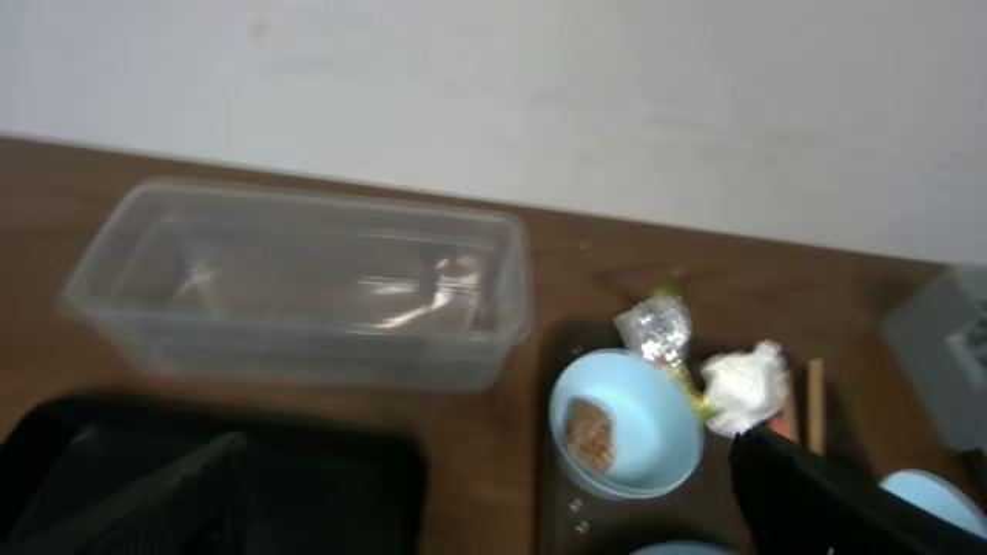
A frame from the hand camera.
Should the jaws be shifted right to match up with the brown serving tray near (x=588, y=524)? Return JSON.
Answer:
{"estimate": true}
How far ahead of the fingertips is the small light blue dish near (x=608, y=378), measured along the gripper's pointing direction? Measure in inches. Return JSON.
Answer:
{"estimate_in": 11.1}
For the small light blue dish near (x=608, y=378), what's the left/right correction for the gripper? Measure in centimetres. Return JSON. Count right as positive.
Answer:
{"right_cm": 9.6}
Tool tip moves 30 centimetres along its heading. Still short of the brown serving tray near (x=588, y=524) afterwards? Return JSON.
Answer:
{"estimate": false}
